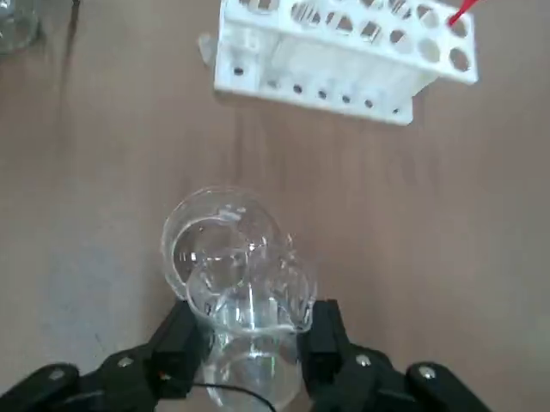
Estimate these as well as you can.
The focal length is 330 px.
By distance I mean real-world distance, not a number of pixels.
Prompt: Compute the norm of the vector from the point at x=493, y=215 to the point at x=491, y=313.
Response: 0.115 m

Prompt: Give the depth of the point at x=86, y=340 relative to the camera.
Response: 0.253 m

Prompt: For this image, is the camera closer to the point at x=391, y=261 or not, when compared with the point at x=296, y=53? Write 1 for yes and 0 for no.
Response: 0

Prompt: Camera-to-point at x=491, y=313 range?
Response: 0.367 m

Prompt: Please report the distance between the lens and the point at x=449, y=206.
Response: 0.377 m

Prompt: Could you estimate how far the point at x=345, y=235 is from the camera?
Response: 0.332 m

